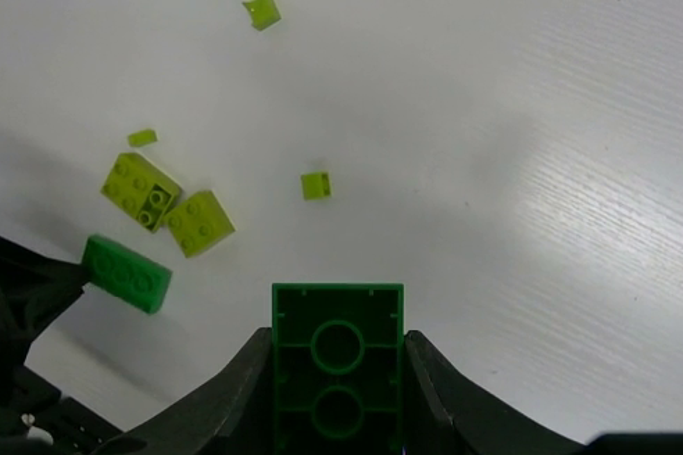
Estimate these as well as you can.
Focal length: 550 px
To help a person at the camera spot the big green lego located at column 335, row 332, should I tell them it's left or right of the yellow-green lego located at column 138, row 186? Right
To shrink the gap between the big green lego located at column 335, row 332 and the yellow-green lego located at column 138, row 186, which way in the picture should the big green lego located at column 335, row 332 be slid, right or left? Left
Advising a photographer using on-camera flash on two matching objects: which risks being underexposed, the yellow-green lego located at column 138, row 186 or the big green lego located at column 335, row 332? The yellow-green lego
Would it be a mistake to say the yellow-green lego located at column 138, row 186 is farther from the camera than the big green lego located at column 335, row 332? No
